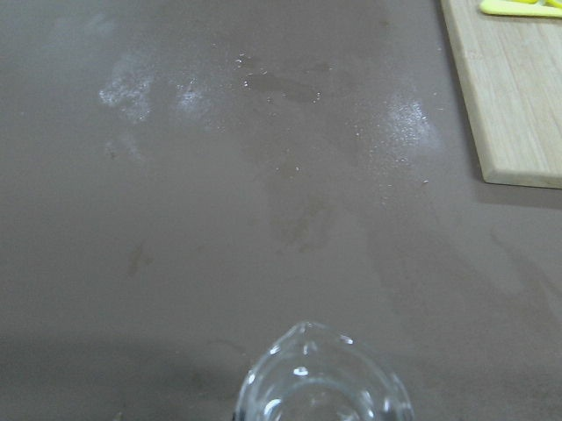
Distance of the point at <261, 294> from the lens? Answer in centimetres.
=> ~26.4 cm.
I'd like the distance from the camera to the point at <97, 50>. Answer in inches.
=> ~15.9 in.
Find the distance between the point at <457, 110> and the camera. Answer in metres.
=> ~0.368 m.
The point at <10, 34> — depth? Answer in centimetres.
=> ~41.5 cm.
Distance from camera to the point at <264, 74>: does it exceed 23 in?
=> No.
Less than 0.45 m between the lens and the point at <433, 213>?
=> Yes.
